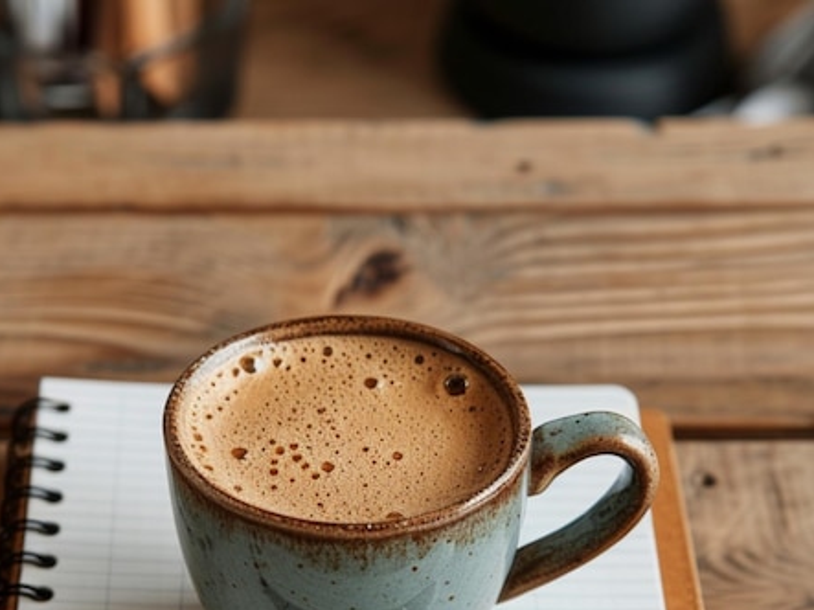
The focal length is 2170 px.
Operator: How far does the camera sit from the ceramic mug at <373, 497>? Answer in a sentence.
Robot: The ceramic mug at <373, 497> sits 54.6 centimetres from the camera.
